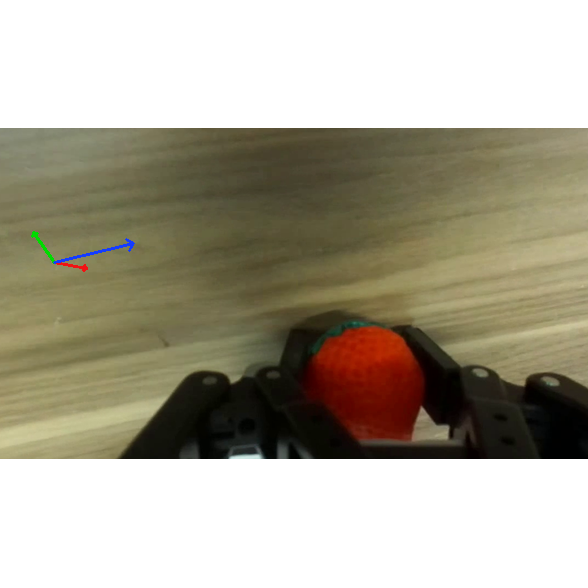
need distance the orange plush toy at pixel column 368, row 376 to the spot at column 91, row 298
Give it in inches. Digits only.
4.2
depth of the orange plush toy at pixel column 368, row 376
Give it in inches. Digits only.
5.6
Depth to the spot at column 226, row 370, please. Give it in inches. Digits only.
6.8
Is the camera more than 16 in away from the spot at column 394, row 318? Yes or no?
no
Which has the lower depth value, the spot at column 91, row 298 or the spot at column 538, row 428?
spot at column 538, row 428
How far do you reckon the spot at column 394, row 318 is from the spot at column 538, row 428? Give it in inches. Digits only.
2.6
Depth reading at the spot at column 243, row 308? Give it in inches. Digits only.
6.3
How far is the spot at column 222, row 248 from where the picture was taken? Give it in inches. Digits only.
5.7
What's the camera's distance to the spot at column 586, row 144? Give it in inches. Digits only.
5.5
